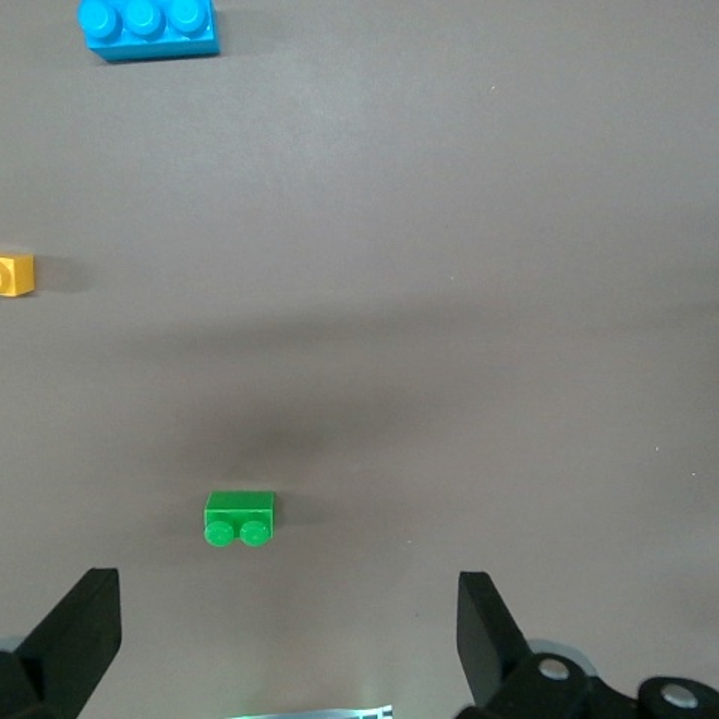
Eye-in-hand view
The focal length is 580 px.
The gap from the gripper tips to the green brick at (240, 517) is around 40 cm.
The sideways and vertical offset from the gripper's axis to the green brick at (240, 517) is 7 cm left and 11 cm down.
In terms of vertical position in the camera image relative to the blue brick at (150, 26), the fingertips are further down.
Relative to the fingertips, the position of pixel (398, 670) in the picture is lower.
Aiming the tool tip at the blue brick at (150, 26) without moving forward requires 12 cm left and 28 cm up.
